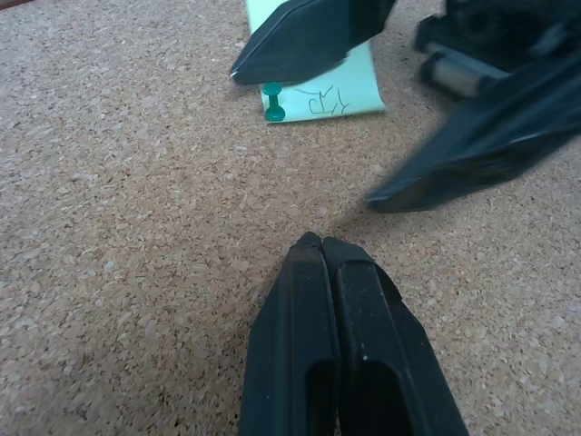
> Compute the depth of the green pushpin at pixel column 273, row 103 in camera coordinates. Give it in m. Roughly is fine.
0.13 m
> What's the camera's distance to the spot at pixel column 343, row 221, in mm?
116 mm
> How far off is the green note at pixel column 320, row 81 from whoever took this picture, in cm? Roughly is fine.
14 cm
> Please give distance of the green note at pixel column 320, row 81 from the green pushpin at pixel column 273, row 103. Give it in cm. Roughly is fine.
2 cm
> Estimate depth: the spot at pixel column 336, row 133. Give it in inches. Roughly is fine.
5 in
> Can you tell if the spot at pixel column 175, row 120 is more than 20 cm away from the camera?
No
